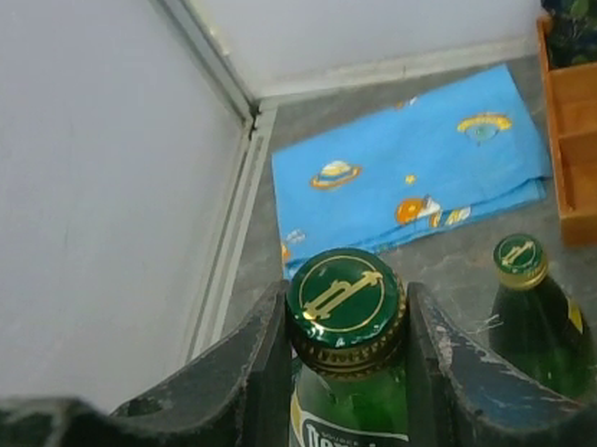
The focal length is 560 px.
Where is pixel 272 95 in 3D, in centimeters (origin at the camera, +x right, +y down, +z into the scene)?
(-3.4, -17.3, 76.5)

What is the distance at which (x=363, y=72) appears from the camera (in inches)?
27.40

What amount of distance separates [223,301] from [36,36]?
29.9cm

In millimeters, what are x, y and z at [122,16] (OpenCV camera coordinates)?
(-182, -217, 605)

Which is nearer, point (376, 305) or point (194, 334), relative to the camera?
point (376, 305)

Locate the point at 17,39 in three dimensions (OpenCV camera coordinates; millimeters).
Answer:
(-232, -153, 490)

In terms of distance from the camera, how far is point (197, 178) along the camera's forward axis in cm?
69.4

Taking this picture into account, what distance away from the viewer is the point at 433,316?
113 millimetres

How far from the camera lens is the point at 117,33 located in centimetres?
59.4

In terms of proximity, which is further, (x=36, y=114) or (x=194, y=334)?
(x=194, y=334)

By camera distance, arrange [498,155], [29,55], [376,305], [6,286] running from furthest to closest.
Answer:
1. [498,155]
2. [29,55]
3. [6,286]
4. [376,305]

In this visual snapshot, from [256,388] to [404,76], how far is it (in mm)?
636

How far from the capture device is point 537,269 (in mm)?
274

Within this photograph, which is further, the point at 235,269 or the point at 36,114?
the point at 235,269

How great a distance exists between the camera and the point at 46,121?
1.669 feet

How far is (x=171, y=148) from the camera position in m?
0.655

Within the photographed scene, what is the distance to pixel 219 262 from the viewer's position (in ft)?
2.107

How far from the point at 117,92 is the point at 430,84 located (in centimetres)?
34.4

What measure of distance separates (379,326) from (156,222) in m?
0.534

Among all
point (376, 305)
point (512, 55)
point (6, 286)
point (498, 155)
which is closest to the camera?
point (376, 305)

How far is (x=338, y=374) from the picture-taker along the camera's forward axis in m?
0.120

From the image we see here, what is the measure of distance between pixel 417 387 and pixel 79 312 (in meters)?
0.492

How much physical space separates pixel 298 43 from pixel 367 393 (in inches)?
24.51
